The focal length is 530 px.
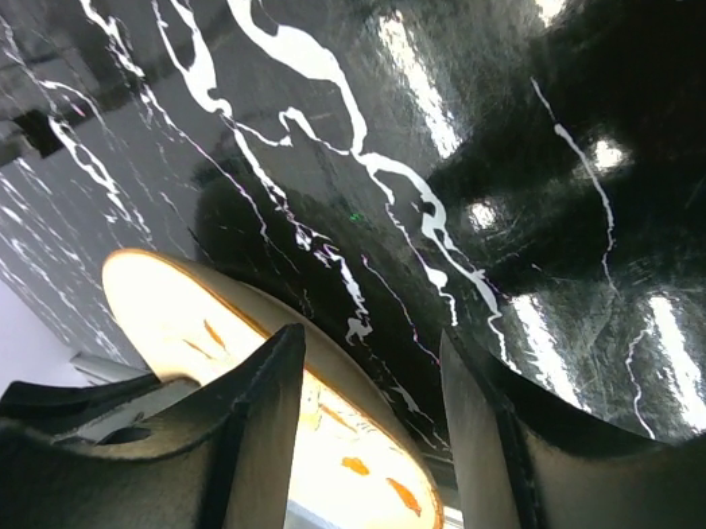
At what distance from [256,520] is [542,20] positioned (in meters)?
0.101

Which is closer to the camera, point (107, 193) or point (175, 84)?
point (175, 84)

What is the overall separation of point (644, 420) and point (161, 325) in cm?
23.3

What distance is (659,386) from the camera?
0.127 m

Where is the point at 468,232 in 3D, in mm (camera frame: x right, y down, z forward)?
(30, -8, 134)

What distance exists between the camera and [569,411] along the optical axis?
0.083 m

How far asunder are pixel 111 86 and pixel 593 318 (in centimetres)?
18.3

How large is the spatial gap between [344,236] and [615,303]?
0.270 ft

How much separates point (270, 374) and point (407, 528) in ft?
0.595

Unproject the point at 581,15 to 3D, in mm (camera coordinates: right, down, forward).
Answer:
(38, -42, 86)

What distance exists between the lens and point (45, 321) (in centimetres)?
69.3

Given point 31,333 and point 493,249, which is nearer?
point 493,249

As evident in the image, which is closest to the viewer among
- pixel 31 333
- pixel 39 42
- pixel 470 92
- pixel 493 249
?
pixel 470 92

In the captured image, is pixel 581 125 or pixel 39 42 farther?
pixel 39 42

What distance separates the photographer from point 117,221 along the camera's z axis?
0.947 ft

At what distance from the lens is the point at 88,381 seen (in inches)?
33.02

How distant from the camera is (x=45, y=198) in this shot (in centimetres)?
34.3

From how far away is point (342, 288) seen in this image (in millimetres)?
189

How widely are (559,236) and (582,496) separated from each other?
79 millimetres

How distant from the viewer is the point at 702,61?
0.260ft

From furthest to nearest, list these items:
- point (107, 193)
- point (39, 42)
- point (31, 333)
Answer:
point (31, 333) > point (107, 193) > point (39, 42)

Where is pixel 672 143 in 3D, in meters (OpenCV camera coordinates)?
(0.056, -0.021, 0.090)

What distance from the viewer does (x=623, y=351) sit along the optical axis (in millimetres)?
127
